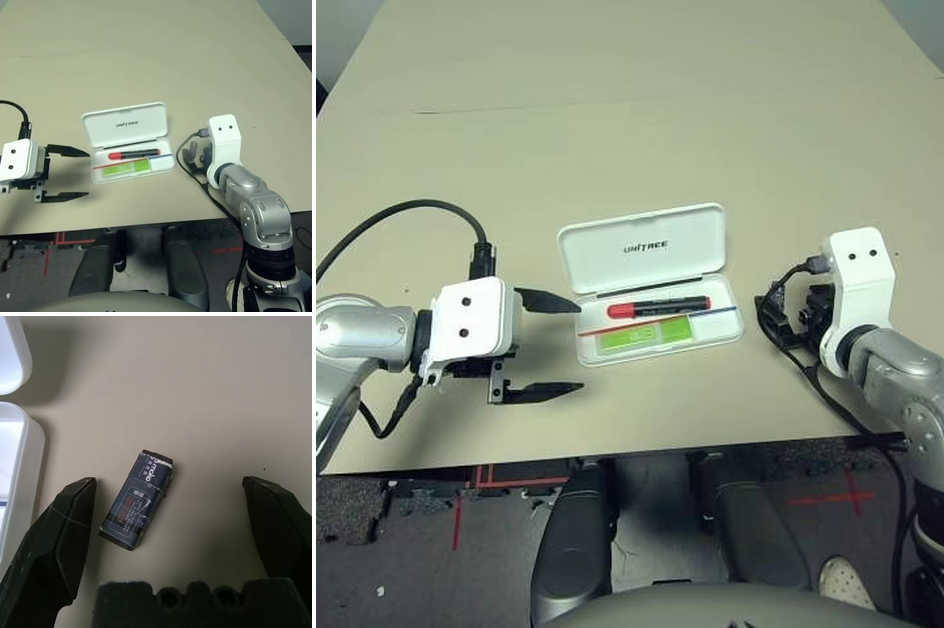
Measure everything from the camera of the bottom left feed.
Question: How wide is the small dark eraser at 138,500 from the gripper's point of view (mm)? No need to be exact. Digits only.
Answer: 17

Question: how long the small dark eraser at 138,500 is (mm)? No need to be exact. Digits only.
Answer: 42

